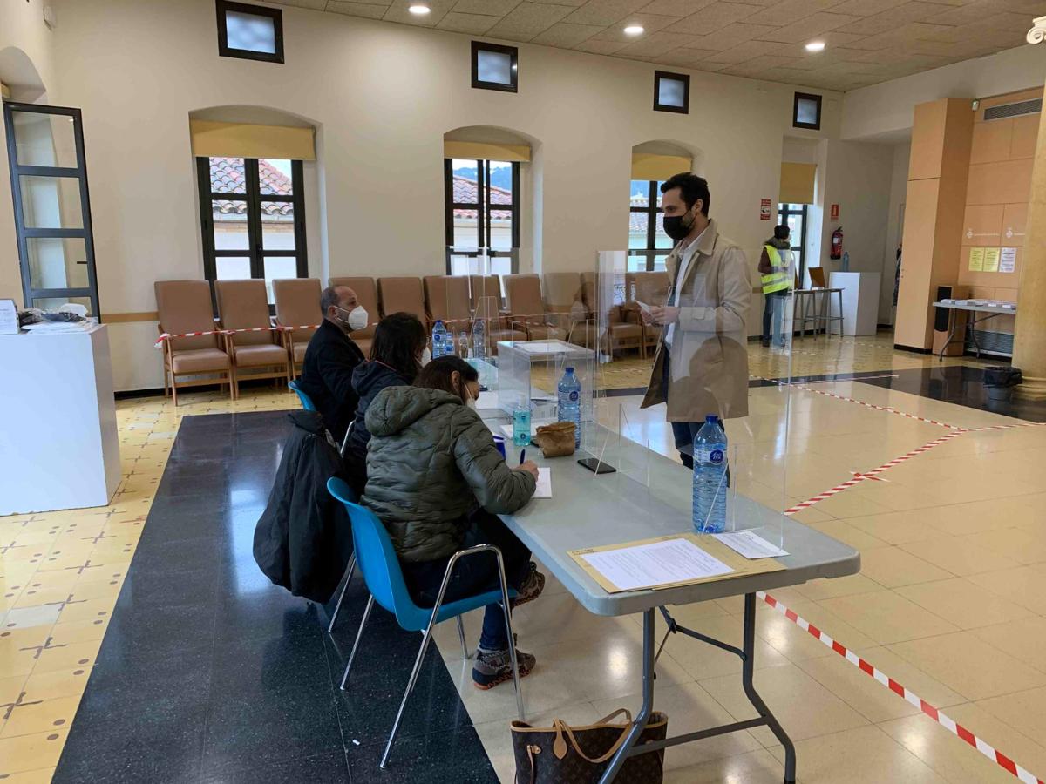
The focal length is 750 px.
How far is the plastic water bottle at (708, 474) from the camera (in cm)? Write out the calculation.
Edges: (710, 415), (710, 533)
Physical span ≈ 30.4 cm
Span in pixels = 533 - 415 = 118 px
Depth = focal length · physical span / span in pixels = 750 · 30.4 / 118 = 193.2 cm
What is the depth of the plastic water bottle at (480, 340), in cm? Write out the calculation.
Edges: (478, 318), (479, 358)
Physical span ≈ 24.1 cm
Span in pixels = √((479 - 478)² + (358 - 318)²) = 40 px
Depth = focal length · physical span / span in pixels = 750 · 24.1 / 40 = 451.9 cm
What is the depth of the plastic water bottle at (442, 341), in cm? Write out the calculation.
Edges: (439, 320), (441, 356)
Physical span ≈ 23.8 cm
Span in pixels = √((441 - 439)² + (356 - 320)²) = 36 px
Depth = focal length · physical span / span in pixels = 750 · 23.8 / 36 = 495.8 cm
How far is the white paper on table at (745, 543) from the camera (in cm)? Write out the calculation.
Edges: (712, 534), (787, 553)
Physical span ≈ 18.9 cm
Span in pixels = √((787 - 712)² + (553 - 534)²) = 77 px
Depth = focal length · physical span / span in pixels = 750 · 18.9 / 77 = 184.1 cm
